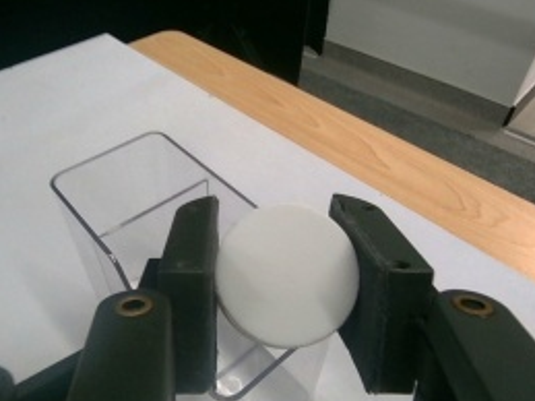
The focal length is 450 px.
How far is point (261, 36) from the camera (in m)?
1.28
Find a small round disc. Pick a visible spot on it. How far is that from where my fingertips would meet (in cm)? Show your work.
Where the fingertips would meet: pixel (270, 234), depth: about 11.2 cm
Small round disc: pixel (288, 278), depth: about 8.6 cm
Ahead = object depth - fingertip depth = 8.6 - 11.2 = -2.6 cm
Right of the fingertips: about 0.1 cm
Down from the fingertips: about 0.7 cm
Distance = sqrt(ahead^2 + right^2 + down^2) = sqrt((-2.6)^2 + 0.1^2 + 0.7^2) = 2.7 cm
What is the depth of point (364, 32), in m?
1.67
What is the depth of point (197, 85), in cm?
50.0
